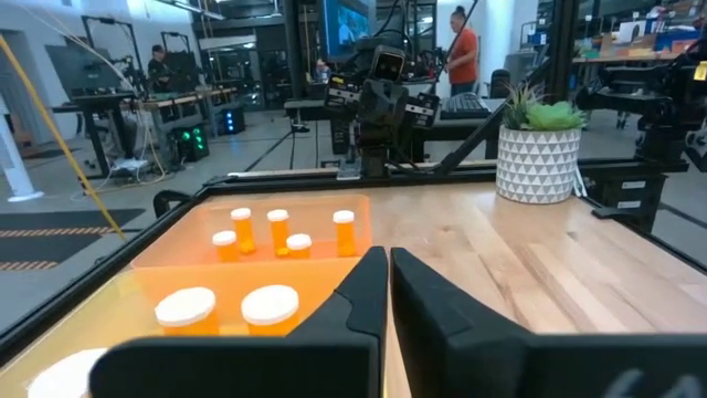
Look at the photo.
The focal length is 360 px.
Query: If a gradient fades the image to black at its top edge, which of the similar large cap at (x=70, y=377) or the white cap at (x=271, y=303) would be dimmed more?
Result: the white cap
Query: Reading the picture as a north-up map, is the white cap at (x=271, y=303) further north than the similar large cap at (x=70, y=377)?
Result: yes
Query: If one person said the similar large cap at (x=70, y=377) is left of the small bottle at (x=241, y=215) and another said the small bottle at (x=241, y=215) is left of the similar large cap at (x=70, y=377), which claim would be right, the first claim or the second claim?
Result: the first claim
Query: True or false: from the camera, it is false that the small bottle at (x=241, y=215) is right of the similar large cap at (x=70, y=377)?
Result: false
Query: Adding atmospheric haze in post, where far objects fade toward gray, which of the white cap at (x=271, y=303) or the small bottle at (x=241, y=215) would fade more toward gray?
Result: the small bottle
